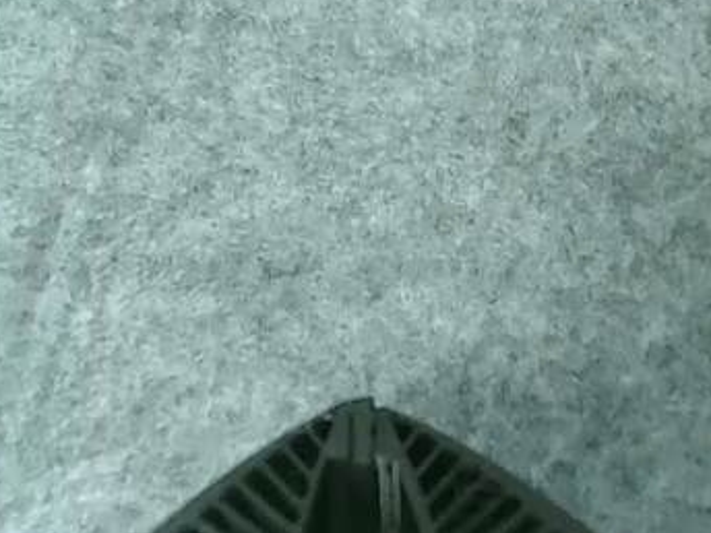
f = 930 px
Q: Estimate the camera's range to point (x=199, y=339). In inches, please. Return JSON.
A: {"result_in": 6.6}
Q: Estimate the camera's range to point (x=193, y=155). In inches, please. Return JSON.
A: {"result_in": 7.0}
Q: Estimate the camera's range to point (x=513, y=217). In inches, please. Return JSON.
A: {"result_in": 6.8}
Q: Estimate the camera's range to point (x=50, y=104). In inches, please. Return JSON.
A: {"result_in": 7.2}
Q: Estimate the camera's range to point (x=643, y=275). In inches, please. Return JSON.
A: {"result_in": 6.6}
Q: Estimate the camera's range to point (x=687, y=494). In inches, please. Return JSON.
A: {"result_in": 6.1}
